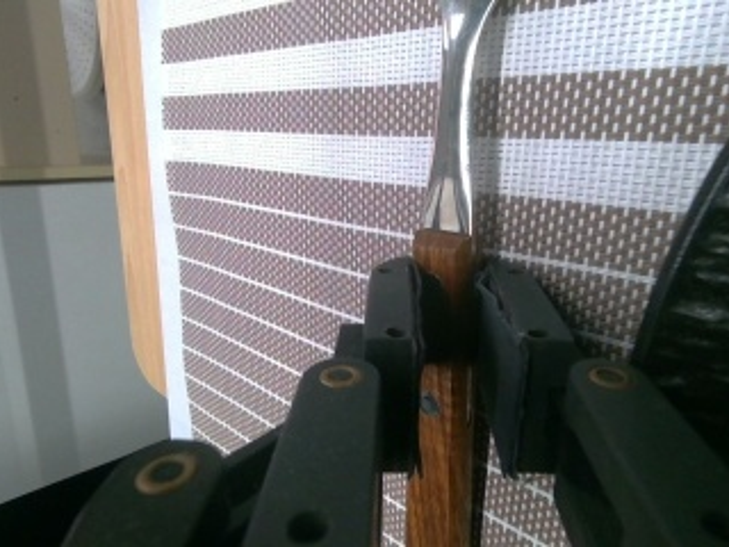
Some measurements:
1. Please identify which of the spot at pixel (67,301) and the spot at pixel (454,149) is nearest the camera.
The spot at pixel (454,149).
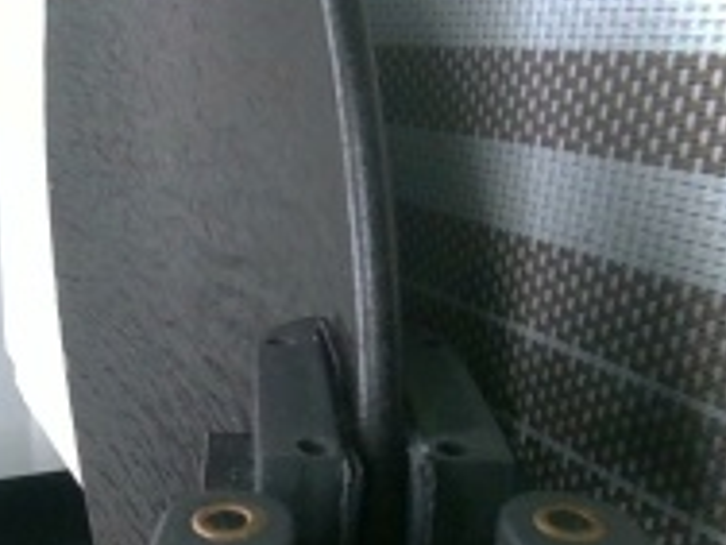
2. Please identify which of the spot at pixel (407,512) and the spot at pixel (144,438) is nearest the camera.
The spot at pixel (407,512).
